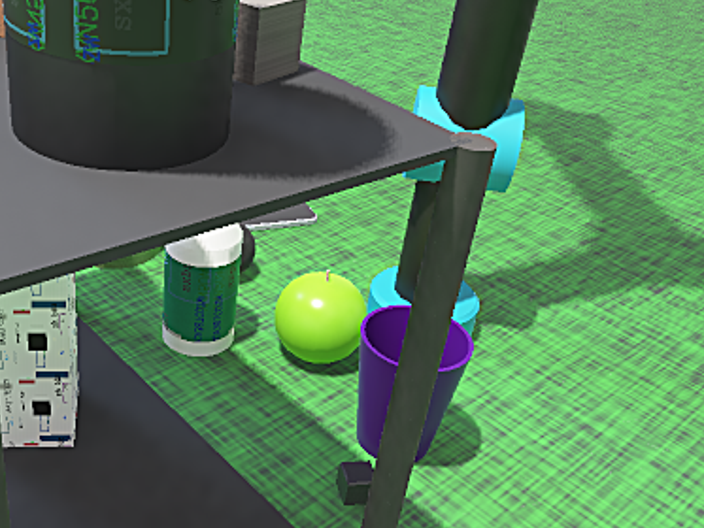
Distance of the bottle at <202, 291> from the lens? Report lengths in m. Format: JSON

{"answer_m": 0.696}

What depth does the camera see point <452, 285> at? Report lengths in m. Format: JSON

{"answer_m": 0.415}

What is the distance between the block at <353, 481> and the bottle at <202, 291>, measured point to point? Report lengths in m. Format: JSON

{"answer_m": 0.201}

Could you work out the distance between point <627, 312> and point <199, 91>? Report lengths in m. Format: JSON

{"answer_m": 0.676}

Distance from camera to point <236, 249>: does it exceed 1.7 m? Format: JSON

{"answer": false}

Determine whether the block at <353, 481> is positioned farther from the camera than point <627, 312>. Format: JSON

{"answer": false}

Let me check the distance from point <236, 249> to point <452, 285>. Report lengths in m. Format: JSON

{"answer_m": 0.315}

